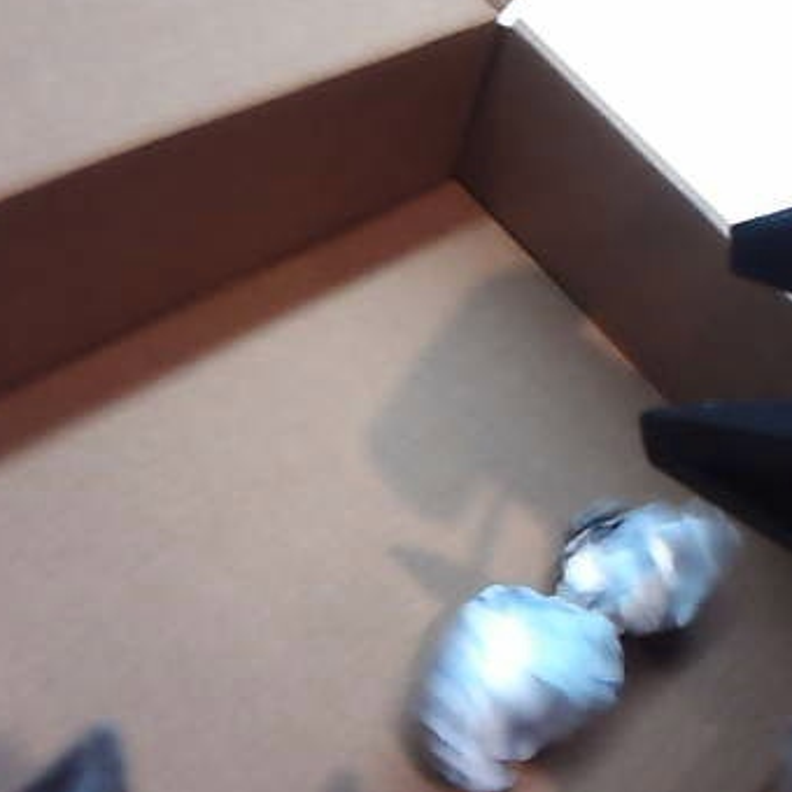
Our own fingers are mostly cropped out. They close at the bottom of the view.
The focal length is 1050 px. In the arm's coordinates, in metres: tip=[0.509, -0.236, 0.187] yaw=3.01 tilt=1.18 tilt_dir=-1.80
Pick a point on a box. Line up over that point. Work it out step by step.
Box: pixel (243, 297)
Going straight down, the gripper lands: below the image
Offset right in the image: about -0.044 m
Offset up in the image: about 0.150 m
Image right, in the arm's axes = (cos(yaw), sin(yaw)) = (cos(3.01), sin(3.01)) = (-0.991, 0.131)
Image up, in the arm's axes = (-sin(yaw), cos(yaw)) = (-0.131, -0.991)
Move = offset right * image right + offset up * image up = -0.044 * (-0.991, 0.131) + 0.150 * (-0.131, -0.991) = (0.024, -0.154) m
New position = tip + move = (0.509, -0.236) + (0.024, -0.154) = (0.533, -0.390) m
Distance to move = sqrt(0.024^2 + (-0.154)^2) = 0.156 m
Lined up already (within 0.02 m)? 0.156 >= 0.02, so no
